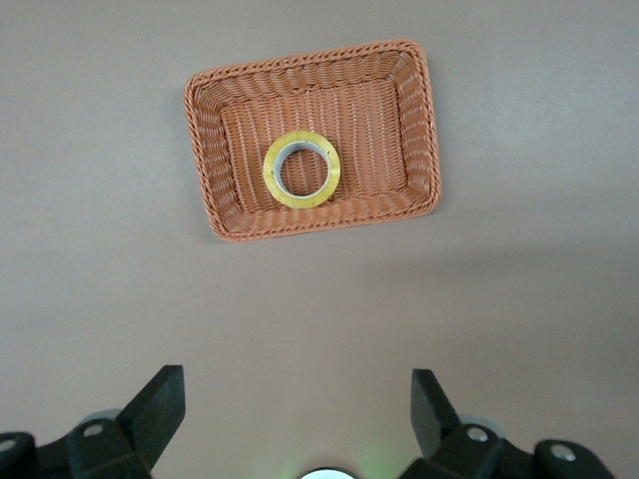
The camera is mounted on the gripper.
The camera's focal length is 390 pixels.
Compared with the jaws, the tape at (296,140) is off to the left.
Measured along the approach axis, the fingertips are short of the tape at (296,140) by 40.6 centimetres.
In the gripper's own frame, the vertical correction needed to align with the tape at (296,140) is 17.6 centimetres up.
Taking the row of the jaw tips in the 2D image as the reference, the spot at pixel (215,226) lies above it.
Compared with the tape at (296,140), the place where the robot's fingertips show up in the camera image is lower.
